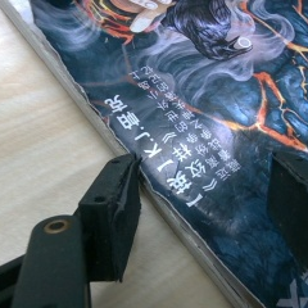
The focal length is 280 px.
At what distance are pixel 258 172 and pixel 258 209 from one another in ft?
0.045

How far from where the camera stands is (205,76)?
0.120 m

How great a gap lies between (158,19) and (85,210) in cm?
11.1

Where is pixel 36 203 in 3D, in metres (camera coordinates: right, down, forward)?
(-0.044, 0.019, 0.109)

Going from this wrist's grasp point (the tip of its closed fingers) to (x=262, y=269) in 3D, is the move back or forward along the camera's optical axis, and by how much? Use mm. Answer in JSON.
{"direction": "back", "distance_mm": 29}

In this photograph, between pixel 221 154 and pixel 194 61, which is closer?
pixel 221 154

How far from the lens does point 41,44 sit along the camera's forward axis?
0.130 meters

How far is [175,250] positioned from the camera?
10.2 centimetres

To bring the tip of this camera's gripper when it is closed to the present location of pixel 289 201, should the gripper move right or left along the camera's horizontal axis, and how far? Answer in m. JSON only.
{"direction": "right", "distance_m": 0.018}

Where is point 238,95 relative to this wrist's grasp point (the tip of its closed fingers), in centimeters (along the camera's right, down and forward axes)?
(1.4, -3.2, 0.4)

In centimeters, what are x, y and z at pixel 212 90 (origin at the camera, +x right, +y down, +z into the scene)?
(2.5, -2.7, 11.6)

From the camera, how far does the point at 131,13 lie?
0.141m

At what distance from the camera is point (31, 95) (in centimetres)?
13.1

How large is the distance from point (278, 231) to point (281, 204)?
1.2 centimetres

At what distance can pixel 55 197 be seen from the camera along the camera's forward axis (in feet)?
0.363

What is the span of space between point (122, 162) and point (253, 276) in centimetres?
5.3

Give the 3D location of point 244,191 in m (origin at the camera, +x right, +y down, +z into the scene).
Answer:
(0.031, 0.013, 0.093)

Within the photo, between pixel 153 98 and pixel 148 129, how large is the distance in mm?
15

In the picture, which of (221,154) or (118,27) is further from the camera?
(118,27)

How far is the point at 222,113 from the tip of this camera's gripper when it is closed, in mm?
25

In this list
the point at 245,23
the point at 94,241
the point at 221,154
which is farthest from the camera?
the point at 245,23

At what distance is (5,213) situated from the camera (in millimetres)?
107

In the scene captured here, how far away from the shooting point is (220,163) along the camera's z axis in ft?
0.321

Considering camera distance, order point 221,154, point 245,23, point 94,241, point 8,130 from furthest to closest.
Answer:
point 245,23 → point 8,130 → point 221,154 → point 94,241

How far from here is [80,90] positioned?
0.115 m

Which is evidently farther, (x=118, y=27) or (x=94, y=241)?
(x=118, y=27)

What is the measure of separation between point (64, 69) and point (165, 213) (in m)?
0.074
